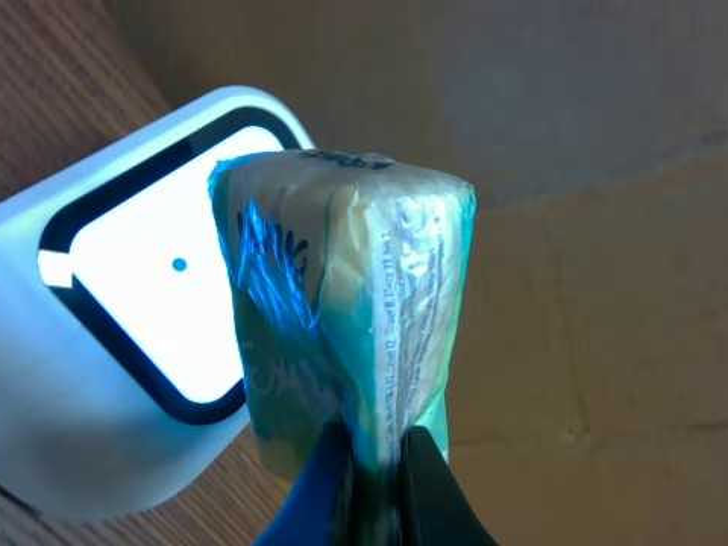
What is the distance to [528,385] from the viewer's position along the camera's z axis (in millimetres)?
255

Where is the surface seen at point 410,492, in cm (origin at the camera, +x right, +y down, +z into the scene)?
(0.7, 3.1, 6.9)

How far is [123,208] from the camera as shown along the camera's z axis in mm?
135

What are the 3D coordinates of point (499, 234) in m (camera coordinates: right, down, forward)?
(0.061, -0.017, 0.218)

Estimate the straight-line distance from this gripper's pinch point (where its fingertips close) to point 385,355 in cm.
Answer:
2.6

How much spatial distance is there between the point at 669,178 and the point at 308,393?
15.8 centimetres

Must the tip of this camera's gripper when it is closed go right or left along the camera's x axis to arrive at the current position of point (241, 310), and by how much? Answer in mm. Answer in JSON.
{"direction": "left", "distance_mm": 31}

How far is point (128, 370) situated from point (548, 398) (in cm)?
20.4

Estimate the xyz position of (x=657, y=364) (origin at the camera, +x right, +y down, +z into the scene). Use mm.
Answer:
(135, 42, 218)

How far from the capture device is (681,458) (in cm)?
24.3

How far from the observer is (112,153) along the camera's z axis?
137 mm

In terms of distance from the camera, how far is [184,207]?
14.6cm

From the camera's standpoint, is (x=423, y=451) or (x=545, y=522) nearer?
(x=423, y=451)

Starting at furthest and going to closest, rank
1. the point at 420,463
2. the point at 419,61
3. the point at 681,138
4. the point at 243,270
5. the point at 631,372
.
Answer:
the point at 631,372 > the point at 419,61 > the point at 681,138 > the point at 243,270 > the point at 420,463

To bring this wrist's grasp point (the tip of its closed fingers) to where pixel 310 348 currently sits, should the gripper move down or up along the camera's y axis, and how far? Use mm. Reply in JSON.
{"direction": "up", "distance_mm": 21}

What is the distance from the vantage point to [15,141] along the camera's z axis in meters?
0.19

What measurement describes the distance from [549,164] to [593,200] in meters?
0.02

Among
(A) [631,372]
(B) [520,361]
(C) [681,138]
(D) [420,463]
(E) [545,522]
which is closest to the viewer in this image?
(D) [420,463]

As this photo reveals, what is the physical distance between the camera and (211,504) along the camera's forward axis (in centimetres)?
21.1

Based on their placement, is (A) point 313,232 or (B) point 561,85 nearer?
(A) point 313,232

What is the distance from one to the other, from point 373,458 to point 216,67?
209mm

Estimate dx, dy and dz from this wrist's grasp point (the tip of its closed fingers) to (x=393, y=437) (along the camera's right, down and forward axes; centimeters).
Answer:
(0.0, -0.7, -1.2)

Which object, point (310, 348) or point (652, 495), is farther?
point (652, 495)

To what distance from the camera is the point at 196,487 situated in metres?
0.21

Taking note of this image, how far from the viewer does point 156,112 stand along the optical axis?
0.24 metres

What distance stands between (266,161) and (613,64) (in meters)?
0.13

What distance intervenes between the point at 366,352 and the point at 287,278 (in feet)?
0.07
